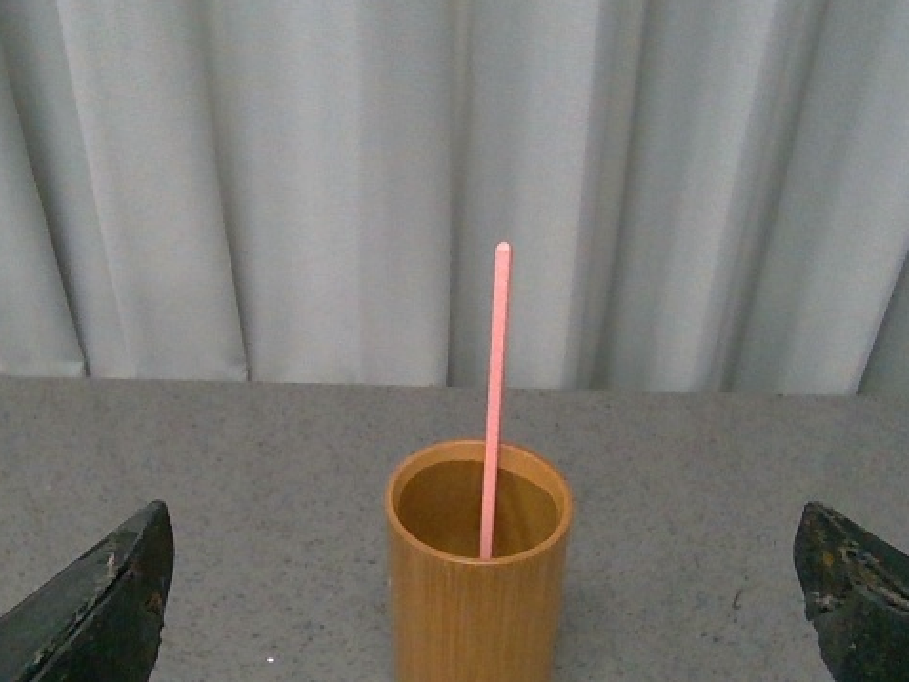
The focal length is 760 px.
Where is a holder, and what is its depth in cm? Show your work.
Location: (479, 599)
Opposite edges: (391, 595), (561, 595)
Apparent span = 561 - 391 = 170 px
Real span ~ 7.5 cm
Depth = focal length * real span / apparent span = 760 * 7.5 / 170 = 33.5 cm
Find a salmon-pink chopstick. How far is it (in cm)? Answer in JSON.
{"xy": [494, 385], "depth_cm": 36.1}
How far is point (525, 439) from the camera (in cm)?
58.1
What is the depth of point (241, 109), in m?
0.559
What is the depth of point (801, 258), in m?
0.629
